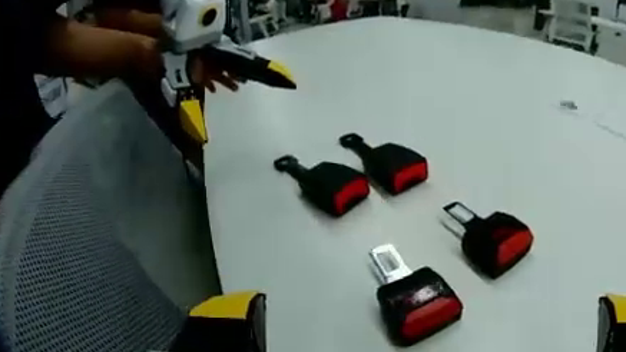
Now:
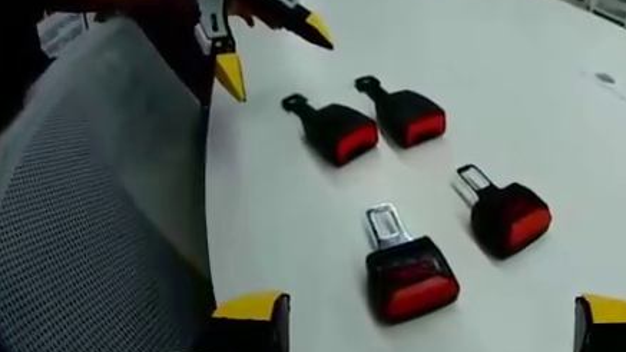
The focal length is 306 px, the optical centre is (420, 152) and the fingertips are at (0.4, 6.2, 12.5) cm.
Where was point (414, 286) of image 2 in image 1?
[422, 309]
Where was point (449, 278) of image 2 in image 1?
[452, 298]
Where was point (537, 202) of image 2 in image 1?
[519, 225]
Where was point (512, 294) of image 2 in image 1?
[508, 307]
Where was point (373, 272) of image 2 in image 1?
[384, 303]
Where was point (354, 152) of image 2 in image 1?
[350, 203]
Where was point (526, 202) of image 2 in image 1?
[509, 227]
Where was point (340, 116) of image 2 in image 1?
[331, 172]
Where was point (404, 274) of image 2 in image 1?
[412, 300]
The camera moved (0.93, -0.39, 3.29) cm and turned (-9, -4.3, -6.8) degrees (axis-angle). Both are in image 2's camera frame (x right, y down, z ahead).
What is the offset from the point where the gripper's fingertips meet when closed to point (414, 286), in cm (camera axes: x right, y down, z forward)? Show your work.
In image 1: (422, 309)
Lens distortion: too large to triangulate
Depth ≈ 17.0 cm
Right of the camera ≈ -0.4 cm
Down from the camera ≈ 8.0 cm
From the fingertips = (right, down, depth) − fingertips = (-0.4, 8.0, 17.0) − (0.4, 6.2, 12.5) = (-0.8, 1.8, 4.5) cm
Between the fingers? no
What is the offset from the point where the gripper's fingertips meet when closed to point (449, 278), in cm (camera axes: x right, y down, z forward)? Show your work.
In image 1: (452, 298)
Lens distortion: too large to triangulate
Depth ≈ 17.7 cm
Right of the camera ≈ 1.8 cm
Down from the camera ≈ 7.8 cm
From the fingertips = (right, down, depth) − fingertips = (1.8, 7.8, 17.7) − (0.4, 6.2, 12.5) = (1.4, 1.6, 5.2) cm
Between the fingers? no
